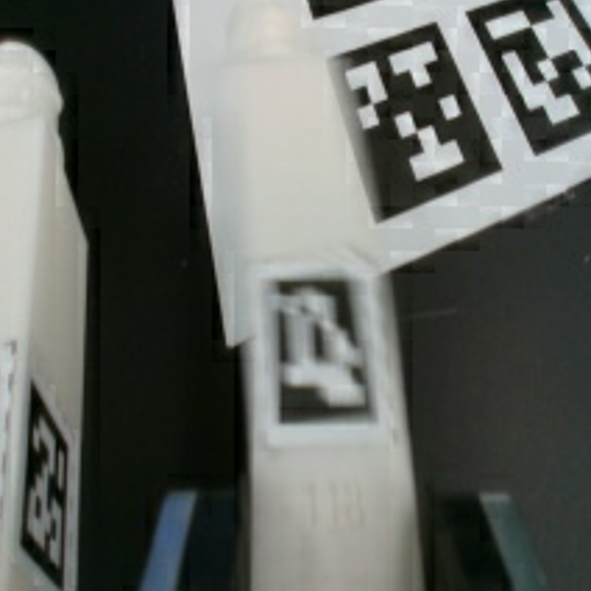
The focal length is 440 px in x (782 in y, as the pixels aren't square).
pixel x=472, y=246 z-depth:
140 millimetres.
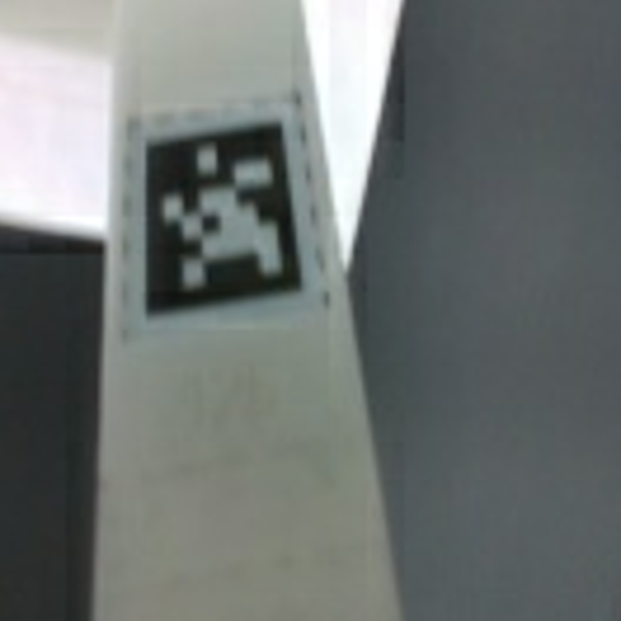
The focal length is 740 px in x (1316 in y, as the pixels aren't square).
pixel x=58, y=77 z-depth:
159 millimetres.
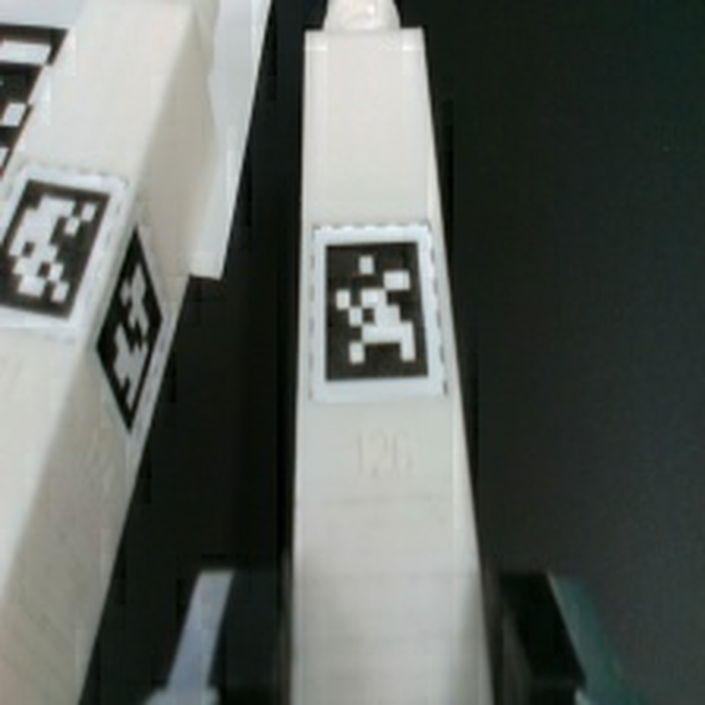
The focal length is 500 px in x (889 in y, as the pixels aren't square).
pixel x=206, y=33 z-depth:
151 millimetres.
